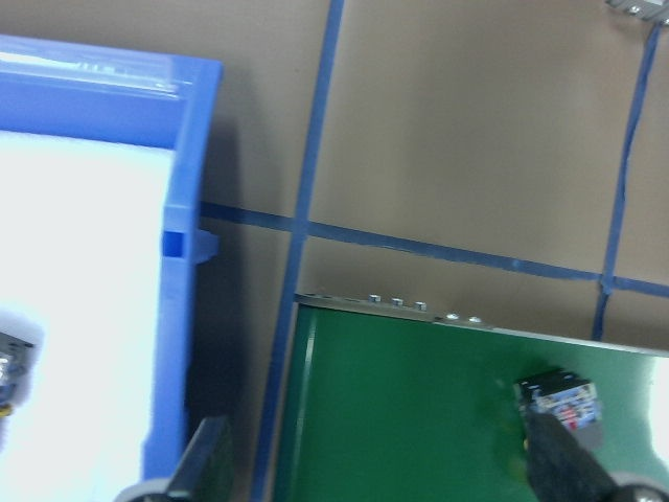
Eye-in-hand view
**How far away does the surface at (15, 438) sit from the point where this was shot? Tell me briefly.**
About 286 mm.

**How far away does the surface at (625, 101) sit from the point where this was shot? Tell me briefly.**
About 386 mm.

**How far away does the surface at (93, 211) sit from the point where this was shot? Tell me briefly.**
About 296 mm.

